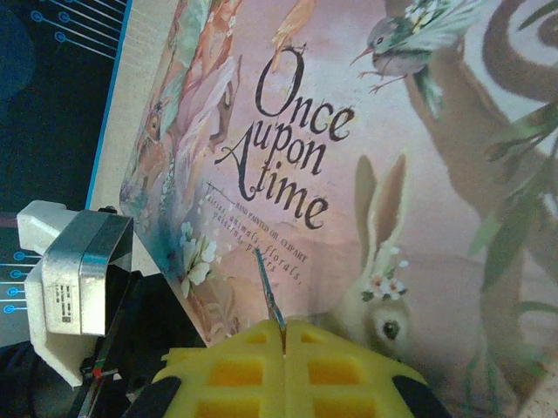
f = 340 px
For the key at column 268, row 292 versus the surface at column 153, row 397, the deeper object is the key at column 268, row 292.
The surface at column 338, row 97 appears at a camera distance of 109 millimeters.
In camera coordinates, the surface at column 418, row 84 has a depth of 88 millimeters.
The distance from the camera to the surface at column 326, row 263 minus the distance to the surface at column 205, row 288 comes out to -49 millimeters.
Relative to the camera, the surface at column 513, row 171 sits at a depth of 70 millimeters.
